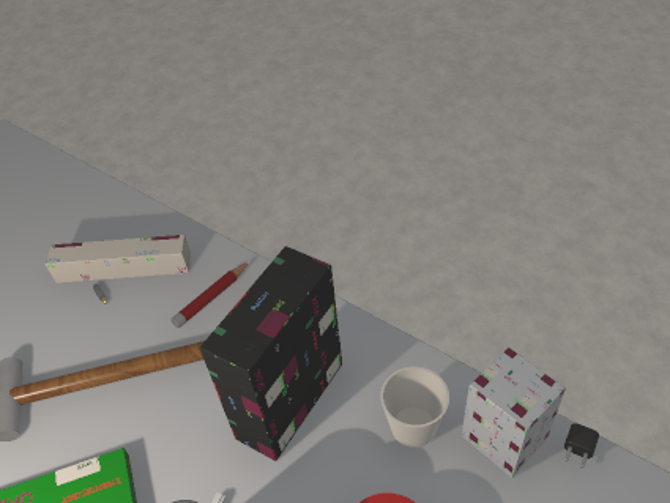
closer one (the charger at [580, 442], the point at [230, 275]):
The charger at [580, 442]
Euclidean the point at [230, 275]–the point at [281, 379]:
0.290 m
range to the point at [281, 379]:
0.758 m
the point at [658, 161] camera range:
2.489 m
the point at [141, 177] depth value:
2.613 m
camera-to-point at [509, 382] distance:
0.745 m
